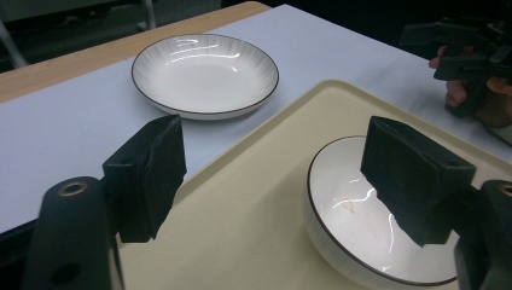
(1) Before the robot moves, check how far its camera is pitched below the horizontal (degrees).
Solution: 47
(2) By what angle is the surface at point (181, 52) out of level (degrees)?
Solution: 37
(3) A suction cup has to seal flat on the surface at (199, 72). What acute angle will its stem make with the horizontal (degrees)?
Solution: 85
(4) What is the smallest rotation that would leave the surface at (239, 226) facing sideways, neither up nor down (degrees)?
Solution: 89
